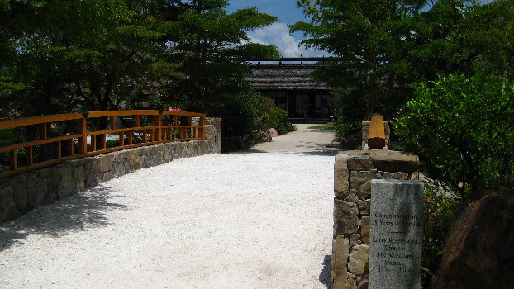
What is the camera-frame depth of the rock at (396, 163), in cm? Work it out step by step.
Opposite edges: (370, 159), (419, 164)
True size across the line of sight ≈ 38.8 cm
Size in the image = sqrt((419 - 370)^2 + (164 - 159)^2) = 49 px
Focal length ≈ 570 px
Distance from the camera = focal length * true size / size in the image = 570 * 38.8 / 49 = 451.3 cm
